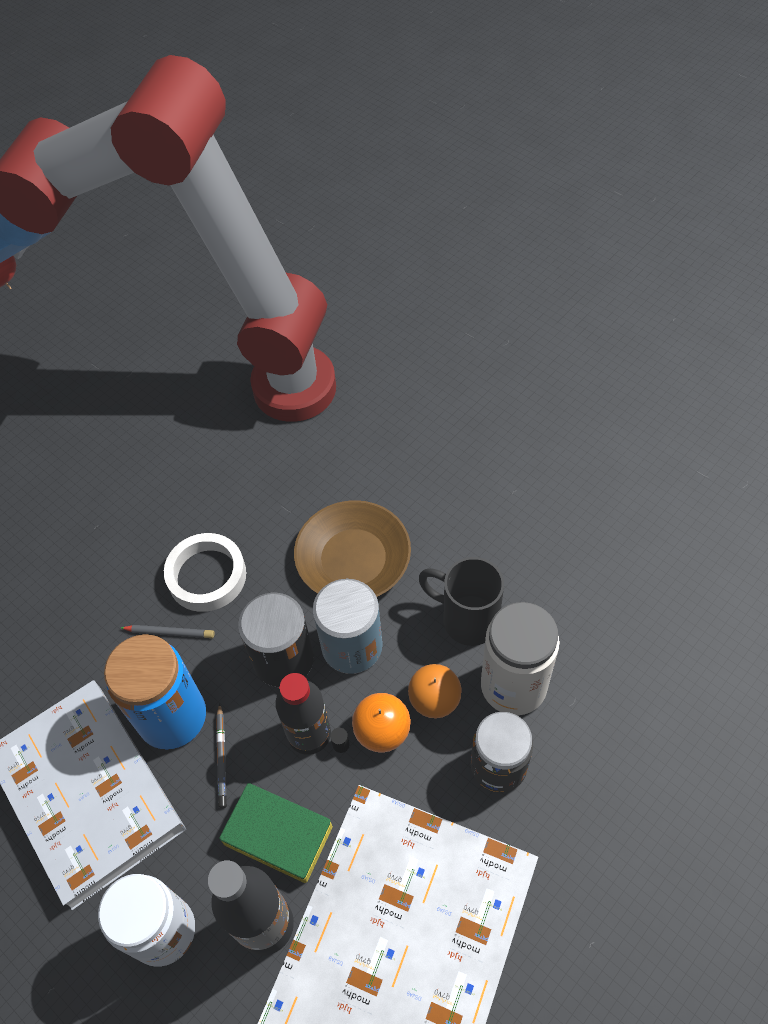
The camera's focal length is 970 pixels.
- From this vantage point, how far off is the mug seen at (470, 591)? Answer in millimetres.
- 1195 mm.
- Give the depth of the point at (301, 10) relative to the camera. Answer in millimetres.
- 1898 mm.
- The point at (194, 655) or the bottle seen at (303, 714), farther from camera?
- The point at (194, 655).
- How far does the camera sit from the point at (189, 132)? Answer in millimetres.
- 1009 mm.
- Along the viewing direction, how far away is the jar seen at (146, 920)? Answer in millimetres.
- 906 mm.
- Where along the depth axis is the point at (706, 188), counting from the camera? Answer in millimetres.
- 1582 mm.
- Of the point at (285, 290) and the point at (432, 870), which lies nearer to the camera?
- The point at (432, 870).
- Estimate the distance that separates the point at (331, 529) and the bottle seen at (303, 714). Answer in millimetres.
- 307 mm.
